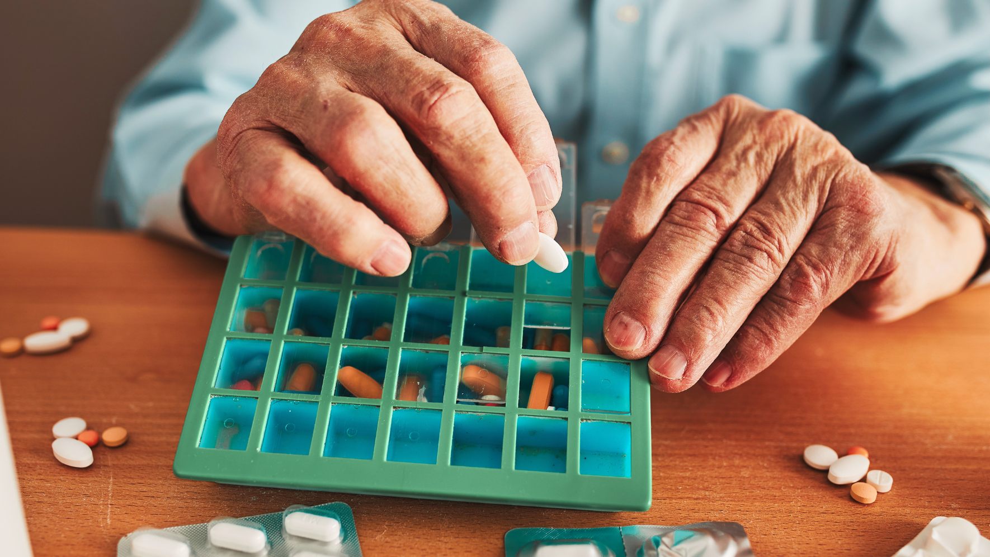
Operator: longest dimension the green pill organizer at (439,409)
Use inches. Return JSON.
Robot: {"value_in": 7.1}
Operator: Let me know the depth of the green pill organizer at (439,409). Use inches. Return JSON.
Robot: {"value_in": 11.7}
